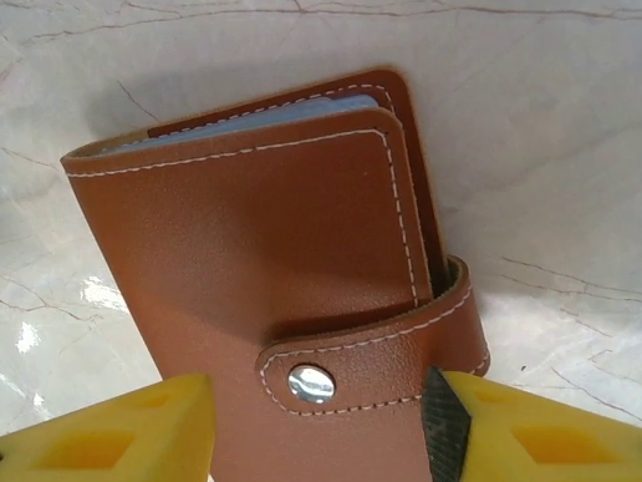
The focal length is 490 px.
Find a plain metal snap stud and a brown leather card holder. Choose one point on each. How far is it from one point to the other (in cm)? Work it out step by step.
Plain metal snap stud: pixel (311, 385), depth ≈ 9.9 cm
Brown leather card holder: pixel (273, 248), depth ≈ 9.1 cm
Gap in the image plane ≈ 2.9 cm
Depth gap = 9.9 - 9.1 = 0.8 cm
Distance = √(gap in the image plane² + depth gap²) = √(2.9² + 0.8²) = 3.0 cm
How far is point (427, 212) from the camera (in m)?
0.096
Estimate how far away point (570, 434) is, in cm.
6.8
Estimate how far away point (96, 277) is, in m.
0.139
